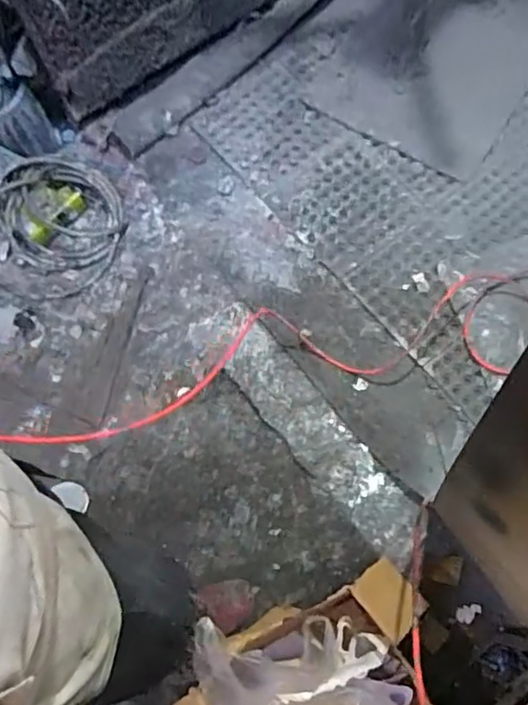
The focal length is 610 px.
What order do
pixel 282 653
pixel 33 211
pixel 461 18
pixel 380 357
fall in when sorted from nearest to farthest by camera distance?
1. pixel 282 653
2. pixel 380 357
3. pixel 33 211
4. pixel 461 18

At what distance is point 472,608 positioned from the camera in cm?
122.9

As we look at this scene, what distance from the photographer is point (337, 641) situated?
1.119 m

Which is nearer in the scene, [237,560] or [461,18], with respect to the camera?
[237,560]

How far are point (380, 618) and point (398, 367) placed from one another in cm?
63.8

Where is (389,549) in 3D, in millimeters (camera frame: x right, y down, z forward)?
(291, 458, 1330)

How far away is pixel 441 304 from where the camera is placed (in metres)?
1.541

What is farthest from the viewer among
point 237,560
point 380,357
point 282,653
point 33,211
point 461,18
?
point 461,18

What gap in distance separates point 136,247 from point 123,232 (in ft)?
0.178

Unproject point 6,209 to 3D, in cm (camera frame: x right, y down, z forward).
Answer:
(-65.8, -34.5, 177.9)

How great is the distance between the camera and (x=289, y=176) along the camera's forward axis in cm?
179.2

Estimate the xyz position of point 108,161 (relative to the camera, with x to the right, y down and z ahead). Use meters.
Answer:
(-0.416, -0.497, 1.879)

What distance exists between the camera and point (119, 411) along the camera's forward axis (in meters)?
1.551

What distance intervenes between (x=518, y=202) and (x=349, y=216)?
455 mm

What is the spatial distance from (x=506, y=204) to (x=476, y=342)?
416mm

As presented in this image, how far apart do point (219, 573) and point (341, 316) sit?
2.313 ft

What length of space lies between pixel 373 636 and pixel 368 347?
71.1cm

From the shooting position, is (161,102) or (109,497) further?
(161,102)

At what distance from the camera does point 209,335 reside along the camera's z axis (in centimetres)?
161.7

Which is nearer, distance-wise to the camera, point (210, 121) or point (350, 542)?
point (350, 542)

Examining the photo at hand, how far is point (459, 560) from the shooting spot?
1.286 meters

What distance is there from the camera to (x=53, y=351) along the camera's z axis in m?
1.645

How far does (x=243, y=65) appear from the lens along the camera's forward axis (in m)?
1.917
